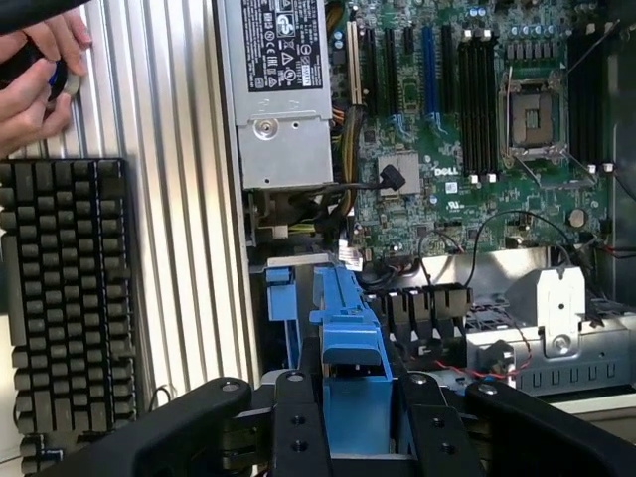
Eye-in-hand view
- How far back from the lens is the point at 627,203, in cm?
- 42.6 centimeters
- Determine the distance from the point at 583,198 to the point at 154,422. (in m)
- 0.507 meters
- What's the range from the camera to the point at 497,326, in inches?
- 14.8 inches
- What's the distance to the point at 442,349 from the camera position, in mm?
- 363 millimeters
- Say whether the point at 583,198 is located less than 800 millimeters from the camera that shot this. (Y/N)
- Y
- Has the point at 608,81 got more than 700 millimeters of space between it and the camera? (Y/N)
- N
